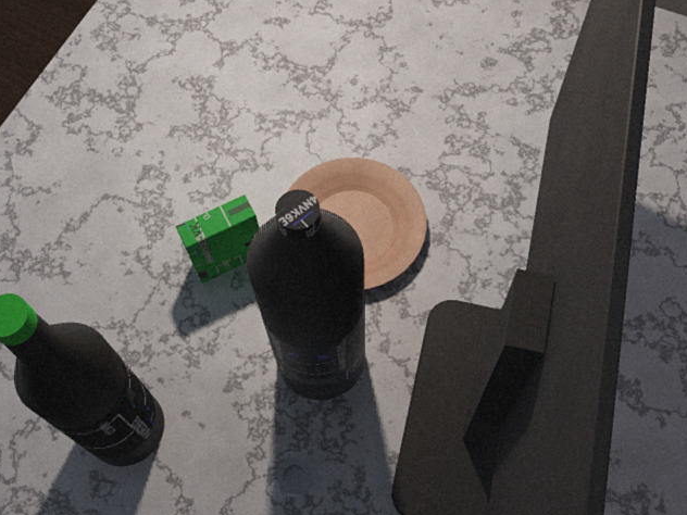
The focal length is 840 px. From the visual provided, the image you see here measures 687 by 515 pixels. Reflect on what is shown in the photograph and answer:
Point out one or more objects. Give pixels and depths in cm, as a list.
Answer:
- bottle [77, 382]: 61.2 cm
- monitor [544, 316]: 54.9 cm
- box [220, 238]: 80.8 cm

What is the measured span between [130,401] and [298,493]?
0.178m

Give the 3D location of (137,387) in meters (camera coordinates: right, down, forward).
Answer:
(-0.176, 0.111, 0.715)

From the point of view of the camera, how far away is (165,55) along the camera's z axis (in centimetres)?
99.8

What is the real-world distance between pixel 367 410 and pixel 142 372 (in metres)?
0.227

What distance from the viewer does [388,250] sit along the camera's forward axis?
2.869 feet

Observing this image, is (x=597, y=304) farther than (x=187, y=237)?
No

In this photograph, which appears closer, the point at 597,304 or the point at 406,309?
the point at 597,304

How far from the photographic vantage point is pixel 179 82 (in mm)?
981

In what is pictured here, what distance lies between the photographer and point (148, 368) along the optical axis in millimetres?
833

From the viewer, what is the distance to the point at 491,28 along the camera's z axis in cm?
100.2

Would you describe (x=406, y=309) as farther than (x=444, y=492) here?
Yes

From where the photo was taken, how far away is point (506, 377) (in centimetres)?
59.9

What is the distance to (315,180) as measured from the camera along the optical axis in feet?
2.966

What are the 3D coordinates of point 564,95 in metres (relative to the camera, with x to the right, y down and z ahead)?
(0.200, -0.147, 0.756)

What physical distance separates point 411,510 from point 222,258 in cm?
30.4

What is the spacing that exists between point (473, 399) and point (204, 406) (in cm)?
26.0

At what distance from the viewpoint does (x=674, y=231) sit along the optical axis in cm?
88.2
